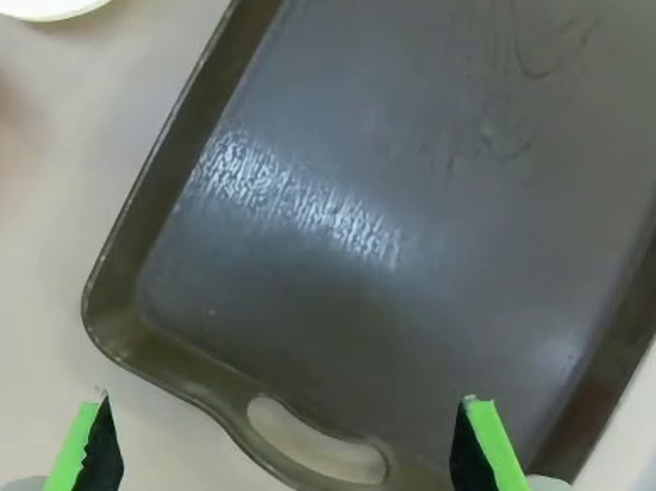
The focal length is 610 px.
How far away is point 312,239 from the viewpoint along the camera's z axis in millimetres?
317

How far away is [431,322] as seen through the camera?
0.327 meters

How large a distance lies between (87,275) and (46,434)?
3.92 inches

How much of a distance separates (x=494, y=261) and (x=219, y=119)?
164 mm

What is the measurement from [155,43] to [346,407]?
0.222 meters

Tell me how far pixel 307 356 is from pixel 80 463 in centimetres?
22.0

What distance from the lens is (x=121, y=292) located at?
303mm

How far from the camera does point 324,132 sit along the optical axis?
31.2cm

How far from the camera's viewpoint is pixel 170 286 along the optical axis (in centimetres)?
31.4

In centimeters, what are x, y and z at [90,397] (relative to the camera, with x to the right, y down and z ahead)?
(-13.1, 8.5, 31.7)

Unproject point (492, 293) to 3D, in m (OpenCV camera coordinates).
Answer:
(0.090, 0.026, 0.329)

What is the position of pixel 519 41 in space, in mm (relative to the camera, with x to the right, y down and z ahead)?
(107, -111, 316)

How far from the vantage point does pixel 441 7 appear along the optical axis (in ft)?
1.018

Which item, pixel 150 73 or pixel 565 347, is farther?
pixel 565 347

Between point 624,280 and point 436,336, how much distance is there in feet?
0.397

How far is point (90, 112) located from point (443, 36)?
7.56 inches

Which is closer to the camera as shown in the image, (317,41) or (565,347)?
(317,41)

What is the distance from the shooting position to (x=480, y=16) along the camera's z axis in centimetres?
31.2

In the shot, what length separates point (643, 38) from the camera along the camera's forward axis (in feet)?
1.057

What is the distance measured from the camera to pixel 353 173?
315 mm
